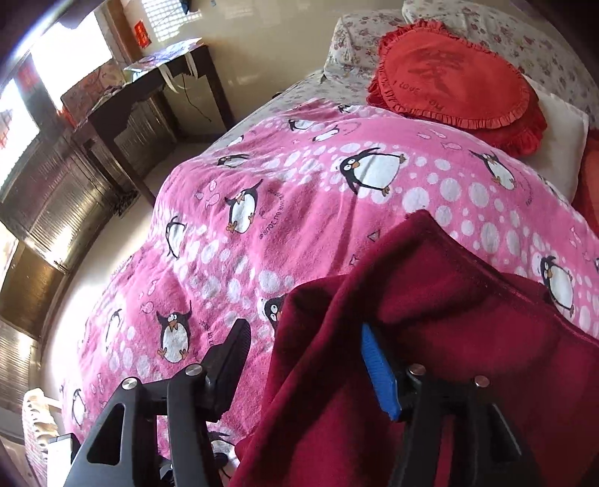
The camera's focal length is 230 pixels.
Input: how far behind the garment at x=430, y=337, depth-wise, is the blanket at x=299, y=195 in inches?
Output: 3.2
Input: What's the depth to the spot at x=435, y=356 in inches?
Output: 3.8
Input: Which has more distance from the camera: the spot at x=345, y=375 or the spot at x=124, y=232?
Output: spot at x=124, y=232
